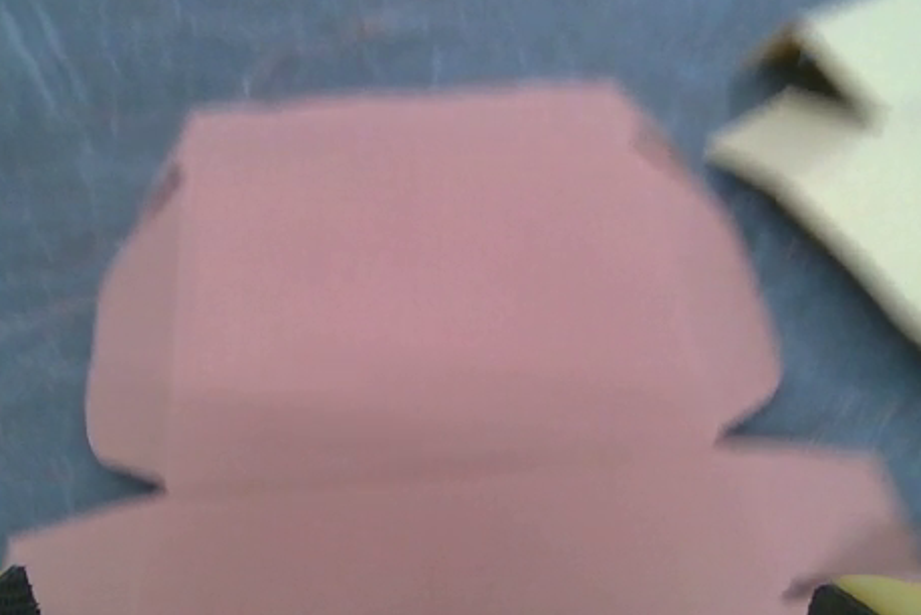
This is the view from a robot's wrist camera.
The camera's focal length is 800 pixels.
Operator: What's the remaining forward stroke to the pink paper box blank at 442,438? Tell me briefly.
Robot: The pink paper box blank at 442,438 is 0.109 meters ahead.
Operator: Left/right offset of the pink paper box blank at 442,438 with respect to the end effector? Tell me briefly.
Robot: Roughly 0.005 meters right for the pink paper box blank at 442,438.
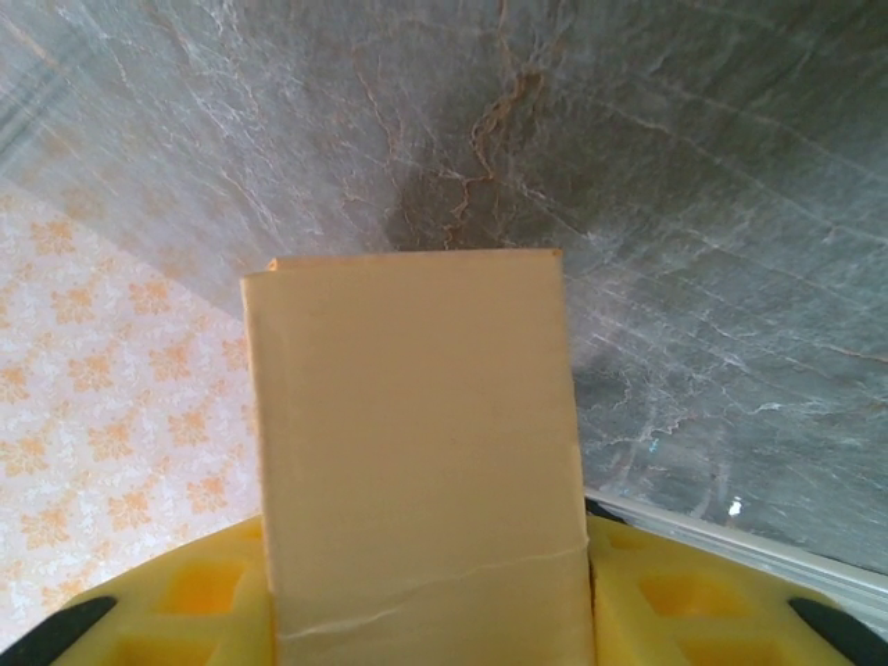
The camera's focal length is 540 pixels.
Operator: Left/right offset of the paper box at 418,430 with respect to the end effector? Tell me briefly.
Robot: Roughly 0.004 meters left for the paper box at 418,430.
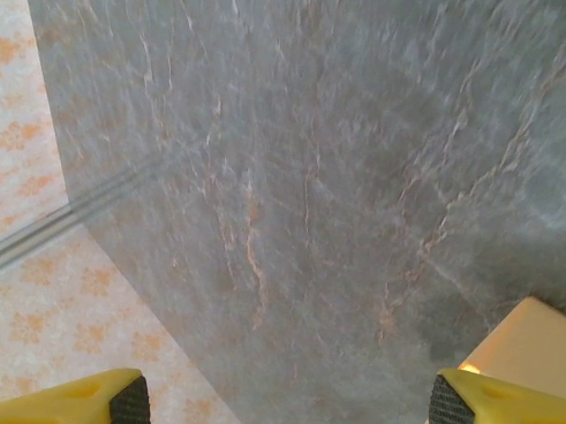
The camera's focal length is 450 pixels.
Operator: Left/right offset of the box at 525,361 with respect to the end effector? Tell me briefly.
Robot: Roughly 0.074 meters right for the box at 525,361.
